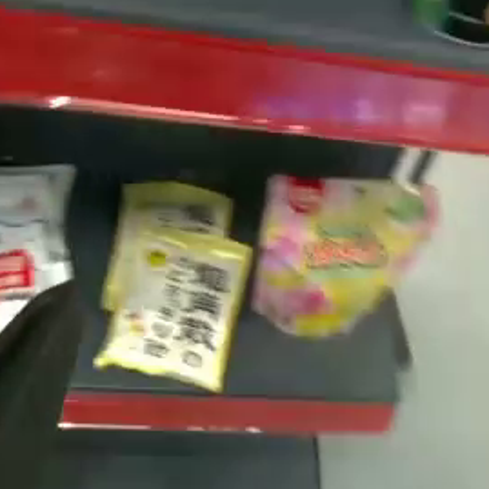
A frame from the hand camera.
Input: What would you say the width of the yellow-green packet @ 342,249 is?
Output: Around 15.4 cm, I'd say.
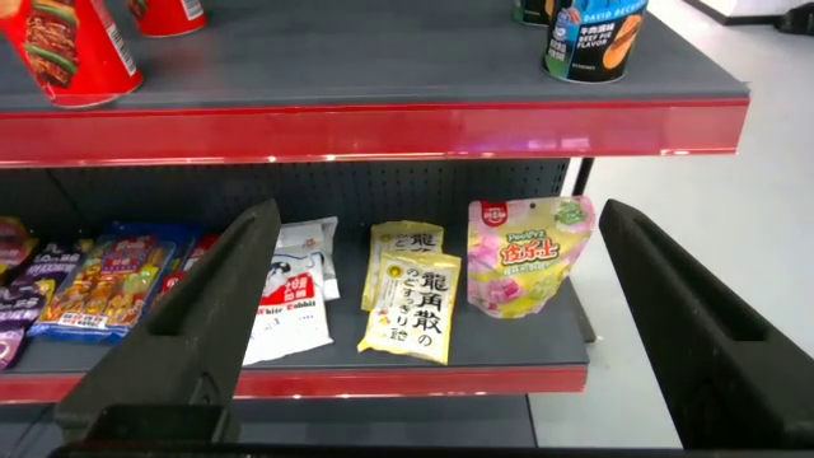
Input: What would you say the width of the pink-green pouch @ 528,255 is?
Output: Around 16.2 cm, I'd say.
